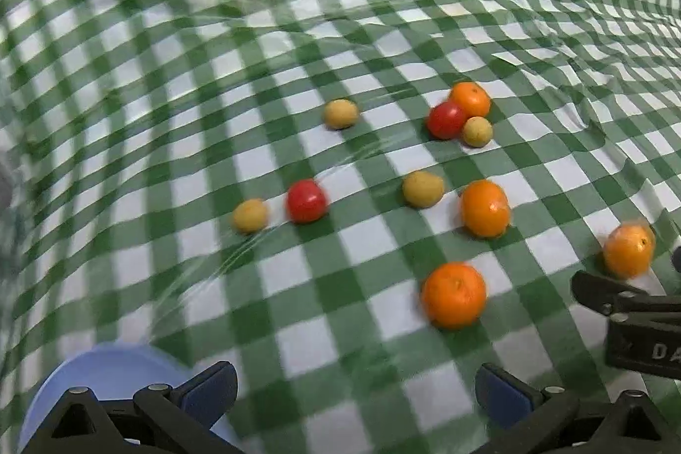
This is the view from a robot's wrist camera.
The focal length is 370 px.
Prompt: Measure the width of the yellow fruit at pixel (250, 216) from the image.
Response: 29 mm

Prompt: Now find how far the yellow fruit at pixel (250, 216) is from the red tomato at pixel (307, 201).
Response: 44 mm

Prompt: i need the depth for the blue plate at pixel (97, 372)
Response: 199 mm

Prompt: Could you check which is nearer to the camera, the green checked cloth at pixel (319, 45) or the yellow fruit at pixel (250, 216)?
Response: the yellow fruit

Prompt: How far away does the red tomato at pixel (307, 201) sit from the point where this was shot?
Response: 252 mm

